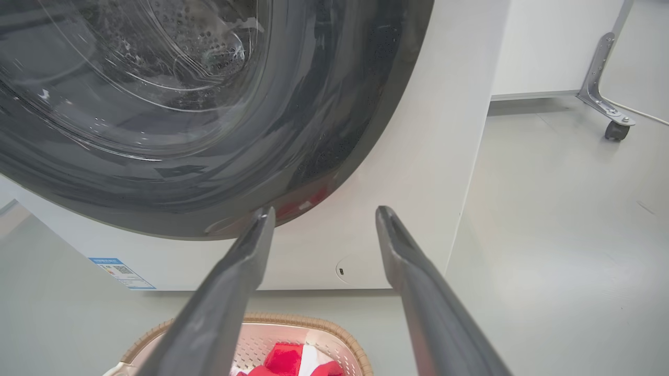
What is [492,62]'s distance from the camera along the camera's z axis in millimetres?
166

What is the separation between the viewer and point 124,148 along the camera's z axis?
230 millimetres

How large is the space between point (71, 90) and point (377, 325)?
1.486ft

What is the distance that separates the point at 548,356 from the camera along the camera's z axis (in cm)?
33.1

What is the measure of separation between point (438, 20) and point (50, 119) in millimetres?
322

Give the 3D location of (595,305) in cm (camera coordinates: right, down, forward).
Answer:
(39.2, 14.6, 36.7)

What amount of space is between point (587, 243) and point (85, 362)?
3.018ft

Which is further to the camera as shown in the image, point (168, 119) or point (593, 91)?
point (593, 91)

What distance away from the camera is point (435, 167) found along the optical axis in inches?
8.80

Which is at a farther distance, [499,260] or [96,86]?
[499,260]

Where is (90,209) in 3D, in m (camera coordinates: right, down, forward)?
(-0.241, 0.001, 0.245)

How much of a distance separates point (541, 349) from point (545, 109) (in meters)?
0.841

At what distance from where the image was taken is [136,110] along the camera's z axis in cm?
22.5

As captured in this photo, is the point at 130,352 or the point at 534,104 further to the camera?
the point at 534,104

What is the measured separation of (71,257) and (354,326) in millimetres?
759

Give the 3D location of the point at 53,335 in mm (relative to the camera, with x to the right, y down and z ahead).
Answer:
(-560, 253, 475)

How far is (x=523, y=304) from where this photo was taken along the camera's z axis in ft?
1.269

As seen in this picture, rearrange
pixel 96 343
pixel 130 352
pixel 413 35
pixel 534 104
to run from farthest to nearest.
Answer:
pixel 534 104 > pixel 96 343 > pixel 130 352 > pixel 413 35

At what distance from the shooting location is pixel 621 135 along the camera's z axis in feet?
2.159

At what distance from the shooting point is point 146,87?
219 mm

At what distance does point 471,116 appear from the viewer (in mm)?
189

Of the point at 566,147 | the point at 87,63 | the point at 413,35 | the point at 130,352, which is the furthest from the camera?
the point at 566,147

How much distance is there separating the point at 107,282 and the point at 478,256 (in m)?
0.785
